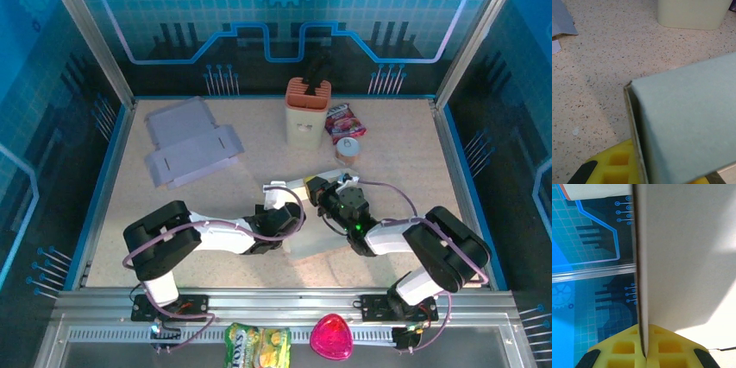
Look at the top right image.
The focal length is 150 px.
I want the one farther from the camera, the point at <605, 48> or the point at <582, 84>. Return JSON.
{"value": "point at <605, 48>"}
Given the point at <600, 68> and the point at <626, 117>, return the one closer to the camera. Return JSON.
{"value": "point at <626, 117>"}
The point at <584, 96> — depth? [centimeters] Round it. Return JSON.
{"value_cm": 19}
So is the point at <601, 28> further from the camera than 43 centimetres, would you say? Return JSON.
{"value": false}
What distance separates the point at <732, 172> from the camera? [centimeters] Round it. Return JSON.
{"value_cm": 15}
